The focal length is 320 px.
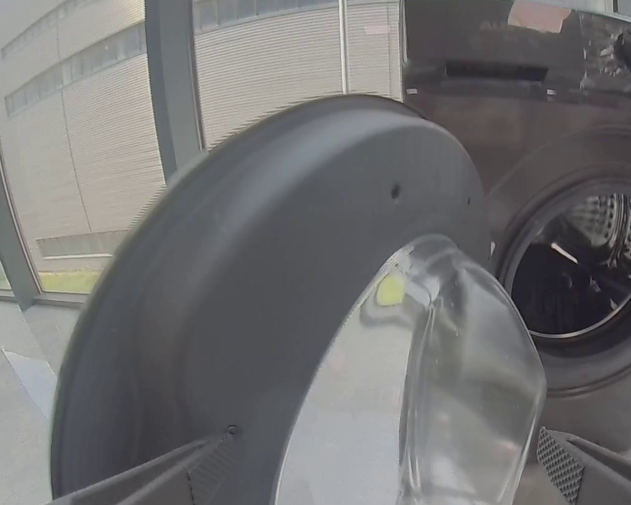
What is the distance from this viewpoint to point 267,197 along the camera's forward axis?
10.8cm

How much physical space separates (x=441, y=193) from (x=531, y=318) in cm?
50.0

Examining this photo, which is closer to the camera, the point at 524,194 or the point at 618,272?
the point at 524,194

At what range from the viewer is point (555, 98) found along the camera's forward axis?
11.64 inches

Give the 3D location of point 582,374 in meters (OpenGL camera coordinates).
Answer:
(0.457, -0.212, -0.419)

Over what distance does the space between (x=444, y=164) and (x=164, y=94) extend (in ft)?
3.469

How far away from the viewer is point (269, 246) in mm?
110

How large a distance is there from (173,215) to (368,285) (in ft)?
0.317

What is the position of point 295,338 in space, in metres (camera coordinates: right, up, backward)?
(-0.008, -0.033, -0.126)

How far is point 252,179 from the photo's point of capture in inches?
4.26

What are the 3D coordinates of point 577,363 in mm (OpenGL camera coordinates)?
(438, -187, -415)

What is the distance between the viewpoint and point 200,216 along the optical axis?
9.9 cm

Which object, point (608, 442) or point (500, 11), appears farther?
point (608, 442)

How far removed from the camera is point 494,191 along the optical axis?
1.193 ft

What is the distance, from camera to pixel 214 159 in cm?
10.8

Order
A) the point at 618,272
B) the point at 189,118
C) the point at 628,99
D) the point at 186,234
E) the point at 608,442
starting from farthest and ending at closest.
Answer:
the point at 189,118 > the point at 618,272 > the point at 608,442 > the point at 628,99 > the point at 186,234

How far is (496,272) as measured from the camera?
1.324 ft

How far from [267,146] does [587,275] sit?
825 mm

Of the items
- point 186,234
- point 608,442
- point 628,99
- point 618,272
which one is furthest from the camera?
point 618,272

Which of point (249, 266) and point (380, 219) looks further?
point (380, 219)

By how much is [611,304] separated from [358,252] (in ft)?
2.079

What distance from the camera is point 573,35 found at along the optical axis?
10.24 inches

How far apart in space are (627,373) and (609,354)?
7.5 centimetres
